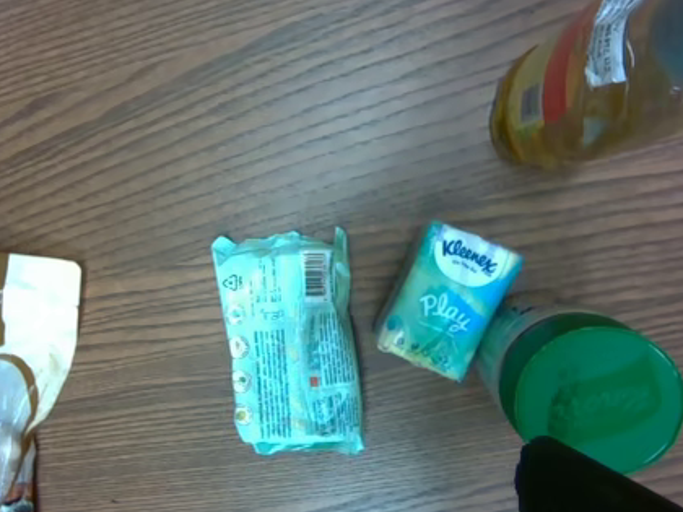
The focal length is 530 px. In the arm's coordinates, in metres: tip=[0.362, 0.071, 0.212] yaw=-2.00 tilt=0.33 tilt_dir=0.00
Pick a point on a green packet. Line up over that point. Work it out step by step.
Green packet: at (283, 272)
Where the gripper would land: (319, 286)
Error right in the picture ≈ -0.020 m
Error up in the picture ≈ 0.007 m
Picture right, in the arm's axes = (cos(yaw), sin(yaw)) = (cos(-2.00), sin(-2.00)) = (-0.416, -0.909)
Picture up, in the arm's axes = (-sin(yaw), cos(yaw)) = (0.909, -0.416)
Move = error right × picture right + error up × picture up = -0.020 × (-0.416, -0.909) + 0.007 × (0.909, -0.416) = (0.015, 0.015) m
Target = tip + move = (0.362, 0.071) + (0.015, 0.015) = (0.377, 0.086) m
Distance to move = √(0.015² + 0.015²) = 0.021 m
Lined up before the move (within 0.02 m)? 0.021 ≥ 0.02, so no
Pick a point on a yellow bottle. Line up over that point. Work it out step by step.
Yellow bottle: at (656, 51)
Where the gripper would land: (319, 286)
Error right in the picture ≈ 0.098 m
Error up in the picture ≈ 0.089 m
Picture right, in the arm's axes = (cos(yaw), sin(yaw)) = (cos(-2.00), sin(-2.00)) = (-0.416, -0.909)
Picture up, in the arm's axes = (-sin(yaw), cos(yaw)) = (0.909, -0.416)
Move = error right × picture right + error up × picture up = 0.098 × (-0.416, -0.909) + 0.089 × (0.909, -0.416) = (0.040, -0.126) m
Target = tip + move = (0.362, 0.071) + (0.040, -0.126) = (0.402, -0.055) m
Distance to move = √(0.040² + (-0.126)²) = 0.132 m
Lined up before the move (within 0.02 m)? 0.132 ≥ 0.02, so no
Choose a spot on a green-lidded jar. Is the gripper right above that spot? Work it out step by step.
Green-lidded jar: at (584, 382)
Where the gripper would land: (319, 286)
Error right in the picture ≈ 0.112 m
Error up in the picture ≈ -0.026 m
Picture right, in the arm's axes = (cos(yaw), sin(yaw)) = (cos(-2.00), sin(-2.00)) = (-0.416, -0.909)
Picture up, in the arm's axes = (-sin(yaw), cos(yaw)) = (0.909, -0.416)
Move = error right × picture right + error up × picture up = 0.112 × (-0.416, -0.909) + (-0.026) × (0.909, -0.416) = (-0.070, -0.091) m
Target = tip + move = (0.362, 0.071) + (-0.070, -0.091) = (0.292, -0.020) m
Distance to move = √((-0.070)² + (-0.091)²) = 0.115 m
Lined up (within 0.02 m)? 0.115 ≥ 0.02, so no
